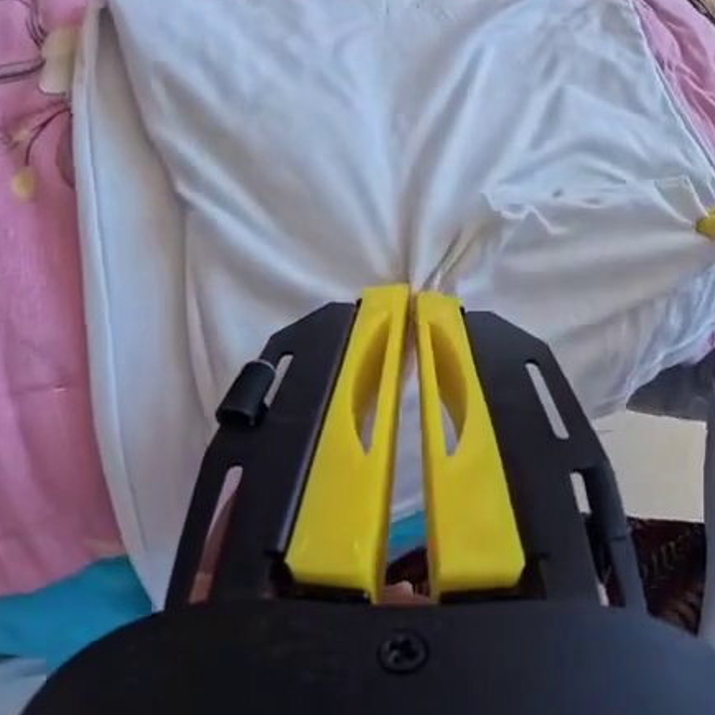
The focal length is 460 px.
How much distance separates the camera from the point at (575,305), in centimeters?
22.0
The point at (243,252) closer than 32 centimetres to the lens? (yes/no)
Yes.
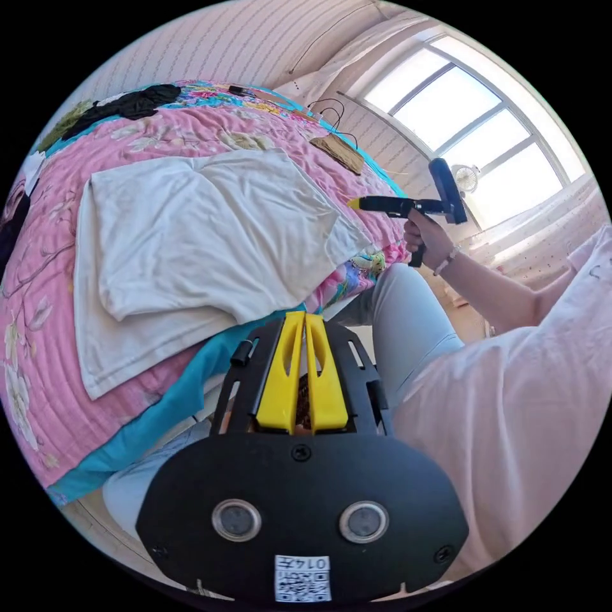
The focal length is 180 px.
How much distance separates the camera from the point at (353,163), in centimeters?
56.1
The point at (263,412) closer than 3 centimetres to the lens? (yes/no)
No.
